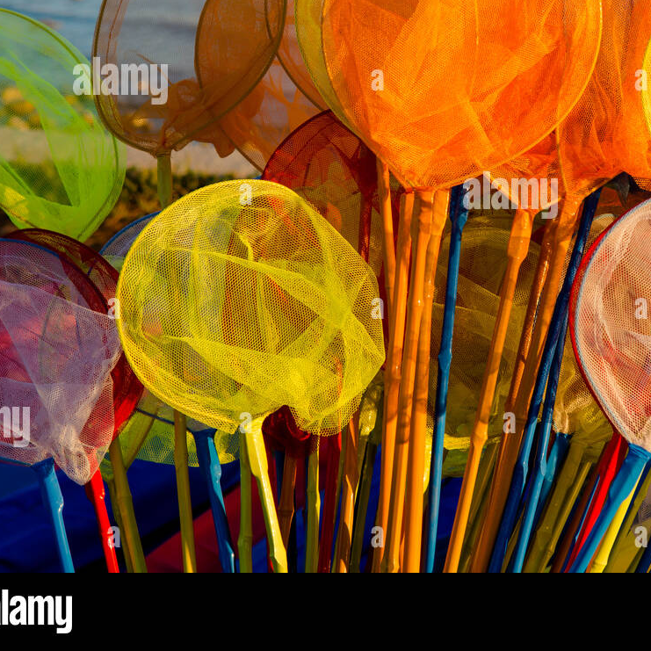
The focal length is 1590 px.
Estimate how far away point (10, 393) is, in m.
1.169
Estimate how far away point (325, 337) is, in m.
1.150
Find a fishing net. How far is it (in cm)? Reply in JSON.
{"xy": [467, 50], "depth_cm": 113.5}
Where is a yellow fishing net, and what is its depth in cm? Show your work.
Pixel: (250, 309)
Endpoints: (133, 246), (372, 376)
Span in pixels = √((372 − 133)² + (376 − 246)²) = 272 px
True span ≈ 19.5 cm
Distance from the camera = focal length × true span ÷ span in pixels = 1590 × 19.5 ÷ 272 = 114.0 cm
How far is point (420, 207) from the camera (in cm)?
118.4
